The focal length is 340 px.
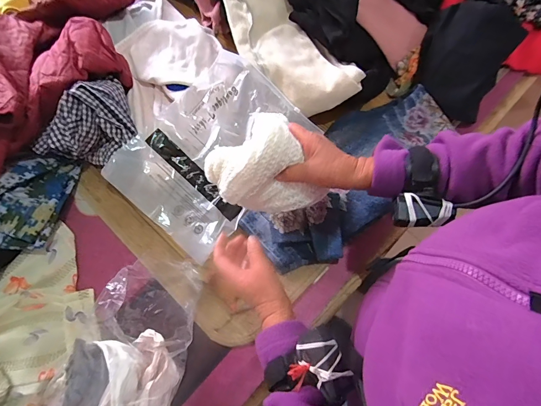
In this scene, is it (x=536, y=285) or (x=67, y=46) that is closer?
(x=536, y=285)

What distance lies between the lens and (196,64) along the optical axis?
2.347 ft

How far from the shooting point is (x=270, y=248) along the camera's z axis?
61.5 cm

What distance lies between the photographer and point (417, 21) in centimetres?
72.7

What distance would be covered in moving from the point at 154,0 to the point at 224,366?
32.53 inches

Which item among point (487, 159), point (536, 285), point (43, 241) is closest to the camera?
point (536, 285)

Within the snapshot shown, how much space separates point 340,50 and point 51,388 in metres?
0.79

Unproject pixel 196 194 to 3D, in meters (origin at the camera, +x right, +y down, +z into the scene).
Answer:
(-0.145, -0.017, 0.659)

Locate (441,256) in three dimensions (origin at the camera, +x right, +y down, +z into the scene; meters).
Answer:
(0.130, 0.041, 0.255)

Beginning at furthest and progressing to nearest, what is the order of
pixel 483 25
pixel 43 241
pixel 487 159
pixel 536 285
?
pixel 483 25 > pixel 43 241 > pixel 487 159 > pixel 536 285

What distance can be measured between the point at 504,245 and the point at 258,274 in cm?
26.7

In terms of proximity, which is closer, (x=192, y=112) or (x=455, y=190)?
(x=455, y=190)

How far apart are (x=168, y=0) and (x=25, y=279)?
2.325ft

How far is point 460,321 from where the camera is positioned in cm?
19.9

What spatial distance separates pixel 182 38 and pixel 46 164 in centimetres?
38.0

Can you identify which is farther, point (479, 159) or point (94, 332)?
point (94, 332)

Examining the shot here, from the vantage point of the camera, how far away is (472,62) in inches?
26.61

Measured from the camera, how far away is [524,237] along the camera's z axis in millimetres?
226

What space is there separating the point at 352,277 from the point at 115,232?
0.46 metres

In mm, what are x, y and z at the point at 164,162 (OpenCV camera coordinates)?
(-209, -79, 664)

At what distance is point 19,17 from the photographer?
0.69 m

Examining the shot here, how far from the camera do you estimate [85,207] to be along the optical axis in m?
0.68

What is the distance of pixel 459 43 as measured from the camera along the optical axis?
0.67m
